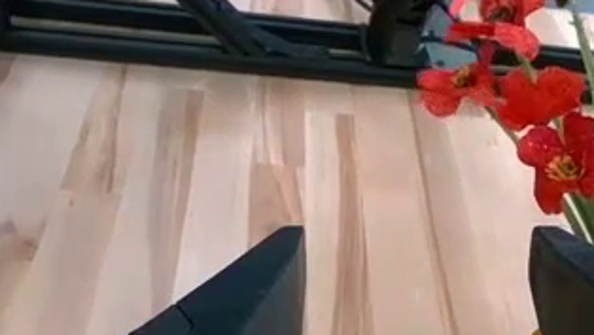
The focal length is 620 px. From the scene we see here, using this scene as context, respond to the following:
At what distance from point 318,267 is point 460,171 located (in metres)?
0.16

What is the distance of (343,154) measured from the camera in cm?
51.1

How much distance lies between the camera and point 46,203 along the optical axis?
44.9cm

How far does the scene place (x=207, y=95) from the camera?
0.55 metres

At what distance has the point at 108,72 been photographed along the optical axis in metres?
0.55

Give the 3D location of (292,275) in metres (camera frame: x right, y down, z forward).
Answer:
(0.000, 0.016, 0.090)

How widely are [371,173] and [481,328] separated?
15.4 centimetres

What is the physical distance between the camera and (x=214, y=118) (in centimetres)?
52.7

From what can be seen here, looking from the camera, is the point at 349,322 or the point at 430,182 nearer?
the point at 349,322

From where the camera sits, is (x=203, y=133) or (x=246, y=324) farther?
(x=203, y=133)

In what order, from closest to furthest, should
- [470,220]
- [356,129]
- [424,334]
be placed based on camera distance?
1. [424,334]
2. [470,220]
3. [356,129]

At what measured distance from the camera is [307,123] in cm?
53.3

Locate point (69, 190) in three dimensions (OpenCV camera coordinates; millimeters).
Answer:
(-160, 16, 459)

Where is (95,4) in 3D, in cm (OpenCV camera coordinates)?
(-18.2, -15.0, 58.4)

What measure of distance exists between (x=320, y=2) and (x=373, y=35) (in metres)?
0.12

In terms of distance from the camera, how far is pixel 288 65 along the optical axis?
56.3 cm

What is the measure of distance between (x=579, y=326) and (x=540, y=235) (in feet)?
0.06

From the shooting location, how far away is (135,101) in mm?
531

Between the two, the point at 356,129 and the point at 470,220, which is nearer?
the point at 470,220

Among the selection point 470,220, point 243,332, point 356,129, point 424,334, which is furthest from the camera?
point 356,129

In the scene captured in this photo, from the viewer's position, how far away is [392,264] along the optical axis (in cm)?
43.9

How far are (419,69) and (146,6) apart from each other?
0.861 feet

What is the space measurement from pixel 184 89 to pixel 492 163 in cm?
27.7
